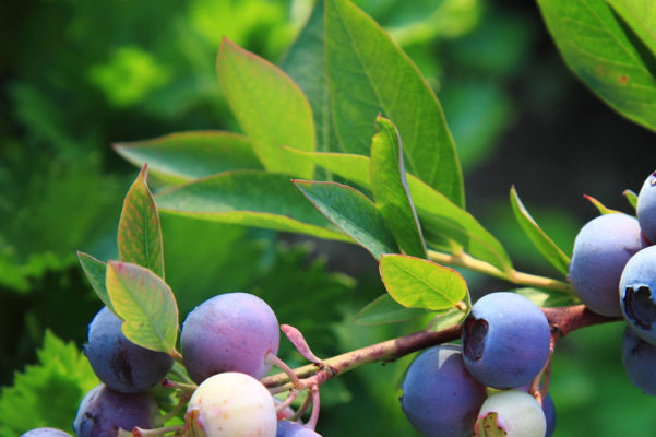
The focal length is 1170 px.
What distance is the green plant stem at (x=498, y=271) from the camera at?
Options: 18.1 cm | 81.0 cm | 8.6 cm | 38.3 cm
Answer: 18.1 cm
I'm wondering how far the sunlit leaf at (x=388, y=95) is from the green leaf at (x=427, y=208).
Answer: 1.9 cm.
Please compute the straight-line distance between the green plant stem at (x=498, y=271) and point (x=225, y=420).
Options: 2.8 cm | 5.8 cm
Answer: 5.8 cm
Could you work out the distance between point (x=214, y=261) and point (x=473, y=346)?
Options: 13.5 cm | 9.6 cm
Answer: 9.6 cm
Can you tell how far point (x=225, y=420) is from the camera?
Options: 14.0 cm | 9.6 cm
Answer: 14.0 cm
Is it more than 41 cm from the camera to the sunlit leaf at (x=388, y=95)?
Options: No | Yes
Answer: No
